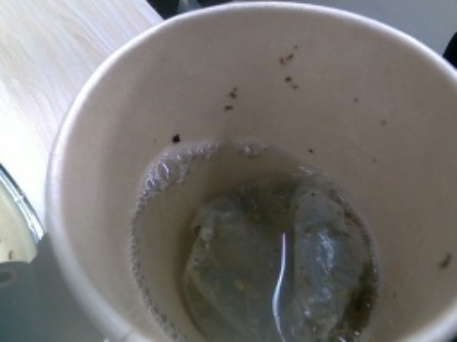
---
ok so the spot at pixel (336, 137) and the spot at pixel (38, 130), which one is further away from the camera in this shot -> The spot at pixel (38, 130)
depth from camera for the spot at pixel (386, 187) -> 10.9 cm
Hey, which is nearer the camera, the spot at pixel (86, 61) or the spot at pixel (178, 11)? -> The spot at pixel (86, 61)
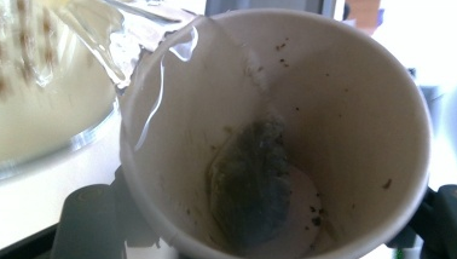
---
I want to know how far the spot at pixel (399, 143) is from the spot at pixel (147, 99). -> 7.8 cm
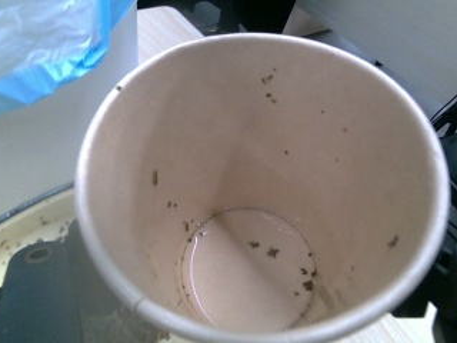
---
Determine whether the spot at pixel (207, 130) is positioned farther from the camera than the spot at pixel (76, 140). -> No
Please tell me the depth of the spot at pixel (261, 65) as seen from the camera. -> 10.1 cm
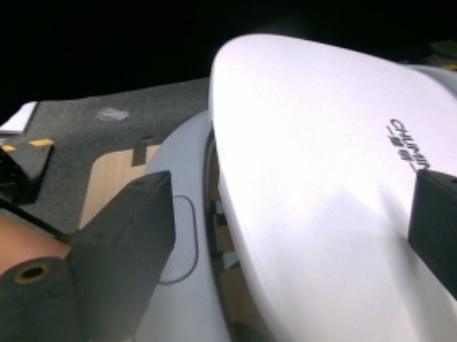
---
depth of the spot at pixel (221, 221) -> 16.3 cm
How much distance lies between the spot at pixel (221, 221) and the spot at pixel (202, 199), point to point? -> 1.4 cm
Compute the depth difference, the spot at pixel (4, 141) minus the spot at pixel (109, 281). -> 162.0 cm
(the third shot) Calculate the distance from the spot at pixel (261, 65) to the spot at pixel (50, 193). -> 14.8 cm
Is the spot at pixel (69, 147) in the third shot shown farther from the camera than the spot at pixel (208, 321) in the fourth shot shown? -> Yes
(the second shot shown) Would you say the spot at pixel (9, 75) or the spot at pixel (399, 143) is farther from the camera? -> The spot at pixel (9, 75)
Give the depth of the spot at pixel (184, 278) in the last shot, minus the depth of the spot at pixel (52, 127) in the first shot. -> -17.7 cm
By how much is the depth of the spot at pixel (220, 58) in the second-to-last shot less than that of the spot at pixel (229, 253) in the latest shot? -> 5.6 cm
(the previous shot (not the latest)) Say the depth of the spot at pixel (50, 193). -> 17.8 cm
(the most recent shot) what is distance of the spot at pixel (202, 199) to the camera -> 16.5 cm
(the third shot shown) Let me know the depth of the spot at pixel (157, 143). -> 10.4 cm
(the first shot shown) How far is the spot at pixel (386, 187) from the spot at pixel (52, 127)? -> 28.6 cm
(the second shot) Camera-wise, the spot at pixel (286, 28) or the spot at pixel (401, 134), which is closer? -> The spot at pixel (401, 134)
